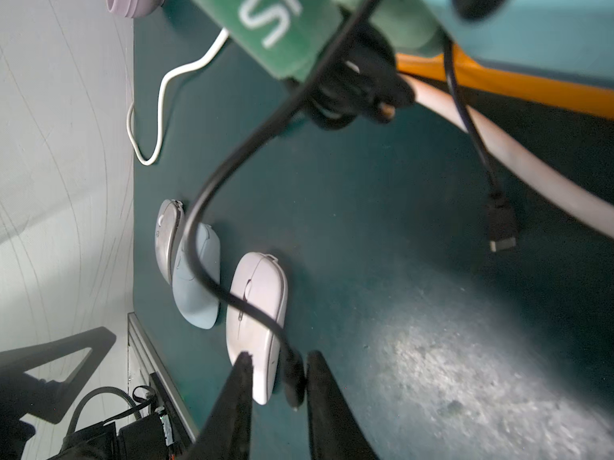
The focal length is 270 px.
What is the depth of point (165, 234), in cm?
35.1
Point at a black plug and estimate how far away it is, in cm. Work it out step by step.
Location: (502, 219)
Endpoints: (496, 191), (505, 248)
Size in pixels = √((505 - 496)² + (248 - 191)²) = 58 px
Actual size ≈ 2.2 cm
Depth = focal length · actual size / size in pixels = 270 · 2.2 / 58 = 10.2 cm
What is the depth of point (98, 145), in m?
0.563
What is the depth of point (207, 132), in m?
0.308
